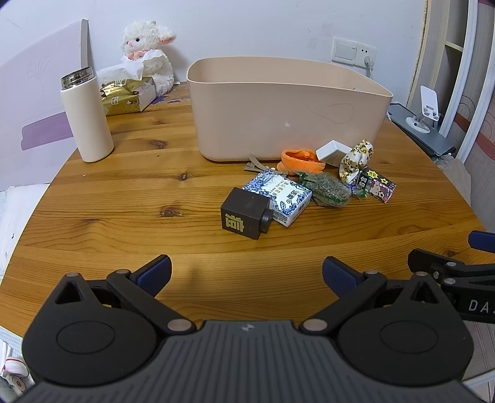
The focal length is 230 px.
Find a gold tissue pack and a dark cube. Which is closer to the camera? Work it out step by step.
Gold tissue pack: at (121, 95), depth ≈ 43.6 cm
Dark cube: at (246, 213), depth ≈ 20.9 cm
Comparison: 20.9 < 43.6
Closer to the camera: dark cube
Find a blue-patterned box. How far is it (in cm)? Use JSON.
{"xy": [289, 197], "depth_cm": 23.7}
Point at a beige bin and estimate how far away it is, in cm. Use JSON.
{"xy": [262, 107], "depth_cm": 24.7}
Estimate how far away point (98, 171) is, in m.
0.305
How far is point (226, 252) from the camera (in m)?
0.216
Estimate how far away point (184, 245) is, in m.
0.220
